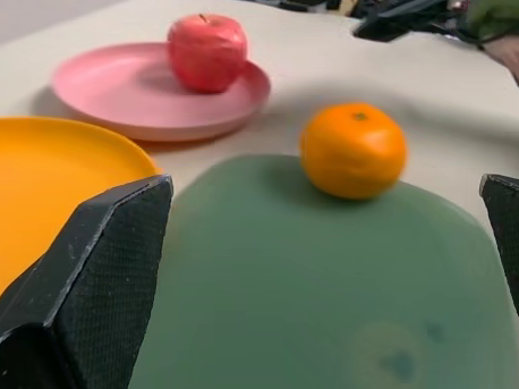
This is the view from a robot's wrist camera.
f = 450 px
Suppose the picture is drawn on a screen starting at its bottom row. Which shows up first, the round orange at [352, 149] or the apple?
The round orange.

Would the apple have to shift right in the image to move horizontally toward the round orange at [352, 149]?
Yes.

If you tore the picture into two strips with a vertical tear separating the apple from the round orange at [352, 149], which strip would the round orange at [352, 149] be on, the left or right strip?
Right.

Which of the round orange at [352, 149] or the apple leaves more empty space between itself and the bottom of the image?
The apple.

